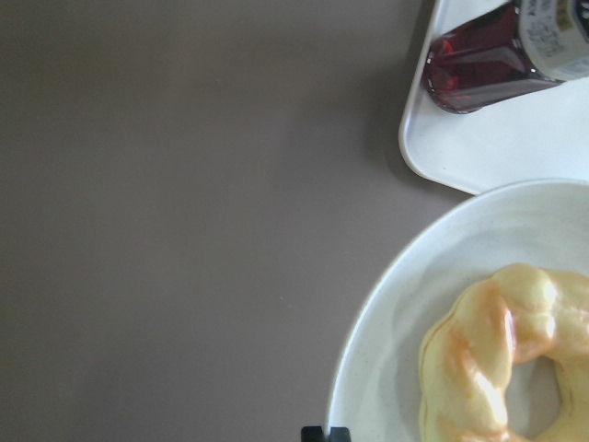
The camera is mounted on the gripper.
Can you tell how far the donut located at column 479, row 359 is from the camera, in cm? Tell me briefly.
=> Somewhere near 15.6 cm.
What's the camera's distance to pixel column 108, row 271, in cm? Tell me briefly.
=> About 28.3 cm.
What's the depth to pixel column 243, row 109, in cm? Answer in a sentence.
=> I'd estimate 30.3 cm.
